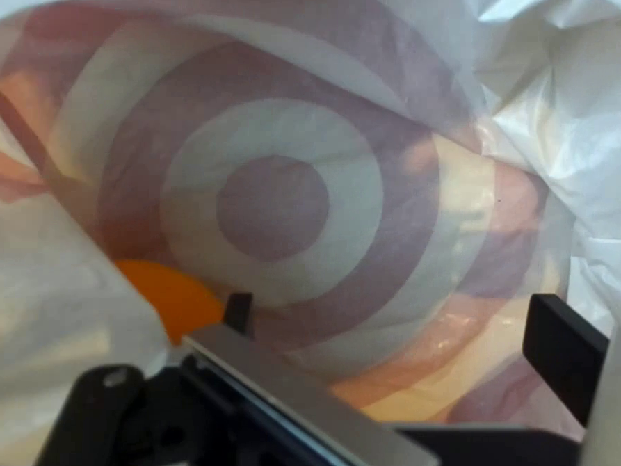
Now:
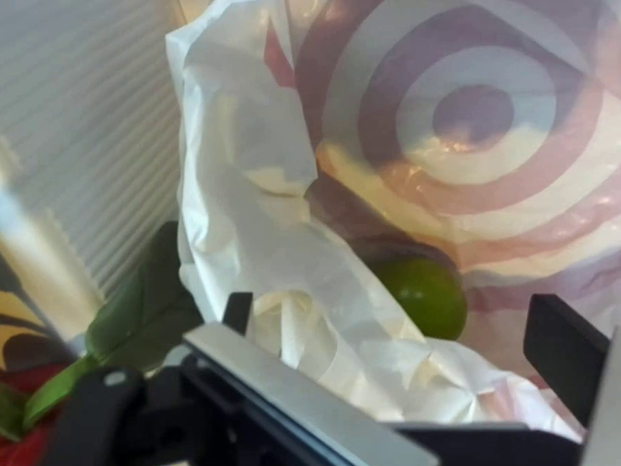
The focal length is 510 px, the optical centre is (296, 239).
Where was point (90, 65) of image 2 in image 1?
out of view
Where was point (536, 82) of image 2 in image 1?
[343, 140]
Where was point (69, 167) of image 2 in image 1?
out of view
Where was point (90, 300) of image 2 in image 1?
out of view
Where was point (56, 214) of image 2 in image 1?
out of view
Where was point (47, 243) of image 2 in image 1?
out of view
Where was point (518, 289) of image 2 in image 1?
hidden
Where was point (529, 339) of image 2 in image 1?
on the gripper
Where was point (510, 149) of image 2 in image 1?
[337, 241]
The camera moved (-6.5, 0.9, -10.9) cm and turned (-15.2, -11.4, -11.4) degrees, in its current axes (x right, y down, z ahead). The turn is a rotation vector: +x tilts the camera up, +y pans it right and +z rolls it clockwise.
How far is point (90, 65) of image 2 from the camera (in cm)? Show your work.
Match in image 1: out of view, so can't triangulate
Estimated depth ≈ 22.6 cm
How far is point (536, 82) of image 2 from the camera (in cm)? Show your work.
Match in image 1: (343, 140)
Lens distortion: small
Without the rotation = (343, 140) rotated by (15.2, 11.4, 11.4) degrees = (495, 5)
Disparity in y = 5 - 82 = -77 px
Pixels from centre = 5 - 239 = -234 px
Depth = (focal length * move down - pixels from centre * move ahead) / disparity = (510 * 0.9 - (-234) * (-10.9)) / (-77) = (459 - 2550.6) / (-77) = -2091.6 / (-77) = 27.2 cm
